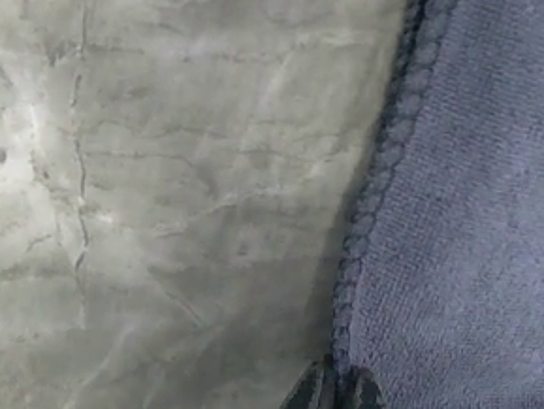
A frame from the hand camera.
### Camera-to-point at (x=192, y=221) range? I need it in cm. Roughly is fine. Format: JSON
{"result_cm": 13}

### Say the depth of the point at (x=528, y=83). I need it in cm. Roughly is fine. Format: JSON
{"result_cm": 14}

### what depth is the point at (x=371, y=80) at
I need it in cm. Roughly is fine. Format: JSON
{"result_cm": 13}

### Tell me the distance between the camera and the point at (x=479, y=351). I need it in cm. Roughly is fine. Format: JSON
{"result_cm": 16}

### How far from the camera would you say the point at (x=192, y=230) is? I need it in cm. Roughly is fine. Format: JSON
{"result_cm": 14}

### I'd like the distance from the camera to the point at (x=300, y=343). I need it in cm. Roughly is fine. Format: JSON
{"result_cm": 15}

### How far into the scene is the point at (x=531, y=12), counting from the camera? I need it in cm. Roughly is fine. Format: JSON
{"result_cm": 14}

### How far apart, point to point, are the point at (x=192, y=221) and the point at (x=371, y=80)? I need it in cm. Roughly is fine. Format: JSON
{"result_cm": 4}

